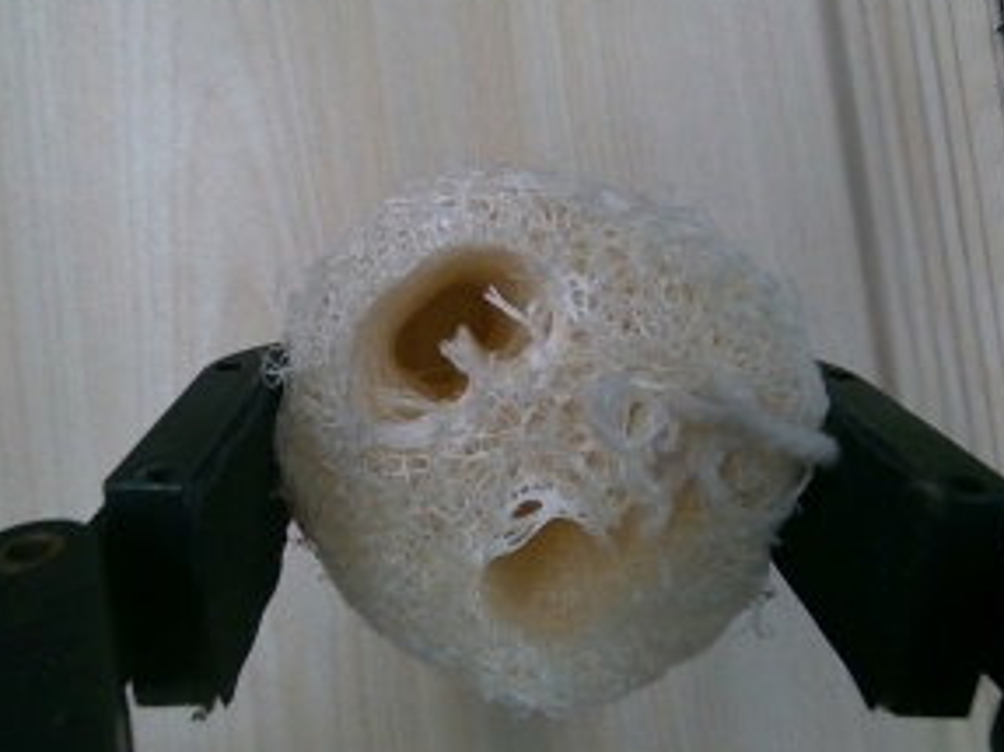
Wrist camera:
Prompt: Could you tell me whether the loofah located at (554, 445) would fit into a gap 0.099 m wide? Return a boolean.
Response: true

Prompt: Looking at this photo, what's the depth of the loofah located at (554, 445)?
Response: 0.070 m

